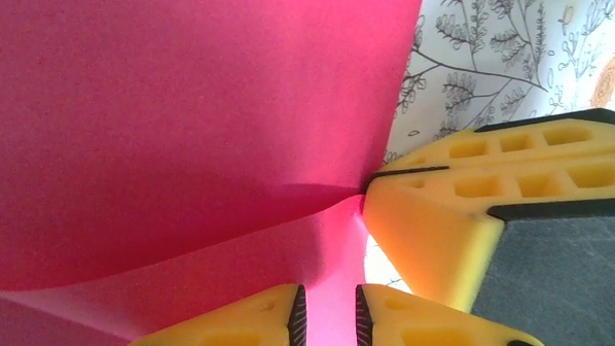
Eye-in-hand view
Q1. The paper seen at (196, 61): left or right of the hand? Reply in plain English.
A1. With respect to the fingers, the paper seen at (196, 61) is located on the left.

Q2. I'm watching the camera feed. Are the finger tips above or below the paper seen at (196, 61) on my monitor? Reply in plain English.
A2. In the picture, the finger tips are below the paper seen at (196, 61).

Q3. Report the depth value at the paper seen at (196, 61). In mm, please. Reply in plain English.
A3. The distance between the lens and the paper seen at (196, 61) is 67 millimetres.

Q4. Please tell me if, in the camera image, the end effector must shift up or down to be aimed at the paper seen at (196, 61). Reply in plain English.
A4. To be aimed dead at the paper seen at (196, 61), I should move in my camera view up.

